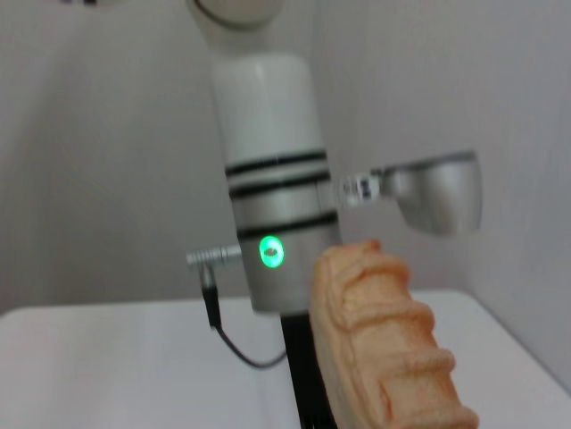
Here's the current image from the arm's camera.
Q: Which of the spot at pixel (196, 135) and the spot at pixel (153, 373) is at the greater distance from the camera?
A: That would be the spot at pixel (196, 135).
